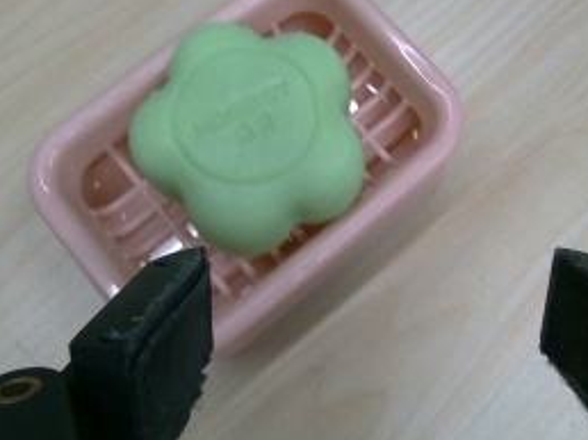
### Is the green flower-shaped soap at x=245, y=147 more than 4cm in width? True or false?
true

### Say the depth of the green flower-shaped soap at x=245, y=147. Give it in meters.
0.128m

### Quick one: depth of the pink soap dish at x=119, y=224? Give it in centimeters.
15.8cm

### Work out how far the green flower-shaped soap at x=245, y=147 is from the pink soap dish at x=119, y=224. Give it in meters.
0.058m

